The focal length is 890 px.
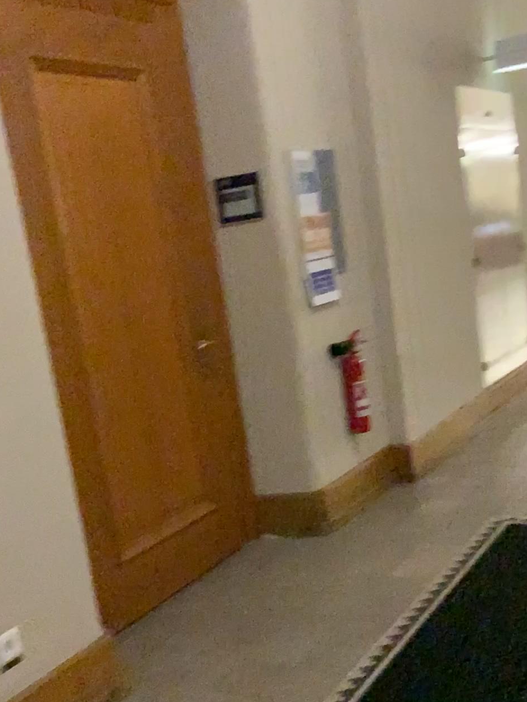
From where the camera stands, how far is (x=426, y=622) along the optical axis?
317cm

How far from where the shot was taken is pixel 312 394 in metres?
4.36

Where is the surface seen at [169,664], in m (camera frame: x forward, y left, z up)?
(3.14, 0.34, -1.13)

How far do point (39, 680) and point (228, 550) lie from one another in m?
1.63

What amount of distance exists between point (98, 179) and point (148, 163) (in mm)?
376

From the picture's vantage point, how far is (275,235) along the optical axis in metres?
4.21

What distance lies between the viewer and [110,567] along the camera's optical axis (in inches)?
137

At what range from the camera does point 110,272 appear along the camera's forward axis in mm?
3650

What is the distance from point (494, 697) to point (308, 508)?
1781mm

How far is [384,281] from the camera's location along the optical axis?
5022 mm

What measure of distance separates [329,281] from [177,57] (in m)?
1.31

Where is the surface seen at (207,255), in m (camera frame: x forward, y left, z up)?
(4.23, 0.26, 0.45)

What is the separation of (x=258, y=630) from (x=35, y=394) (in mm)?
1269

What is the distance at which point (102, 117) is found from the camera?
3.66m

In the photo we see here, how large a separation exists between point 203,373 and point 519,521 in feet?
5.27

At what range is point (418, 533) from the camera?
4.13 m

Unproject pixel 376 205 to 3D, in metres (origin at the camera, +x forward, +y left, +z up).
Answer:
(5.03, -0.63, 0.81)

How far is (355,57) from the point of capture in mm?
5072
